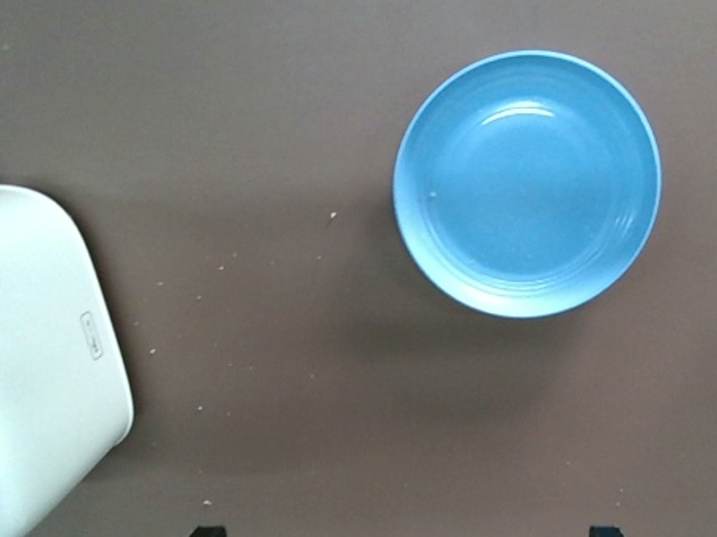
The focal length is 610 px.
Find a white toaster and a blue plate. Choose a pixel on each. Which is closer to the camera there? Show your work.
White toaster: at (37, 399), depth ≈ 40.2 cm
Blue plate: at (530, 170), depth ≈ 46.7 cm
Comparison: 40.2 < 46.7
Answer: white toaster
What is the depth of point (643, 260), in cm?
49.9
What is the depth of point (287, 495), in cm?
57.2
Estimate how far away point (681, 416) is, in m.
0.55
